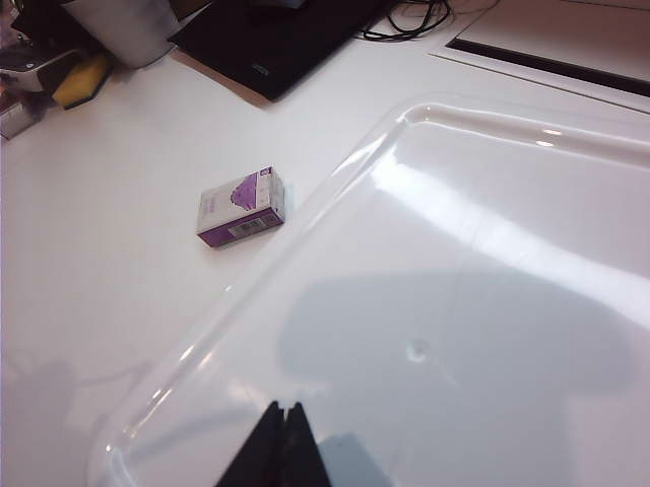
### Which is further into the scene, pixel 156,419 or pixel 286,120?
Pixel 286,120 is further.

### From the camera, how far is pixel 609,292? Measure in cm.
Close to 26.1 cm.

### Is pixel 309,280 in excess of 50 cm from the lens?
No

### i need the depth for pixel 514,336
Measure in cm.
Maybe 26.7 cm.

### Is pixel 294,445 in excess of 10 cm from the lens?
No

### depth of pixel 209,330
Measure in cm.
The camera is 36.2 cm from pixel 209,330.

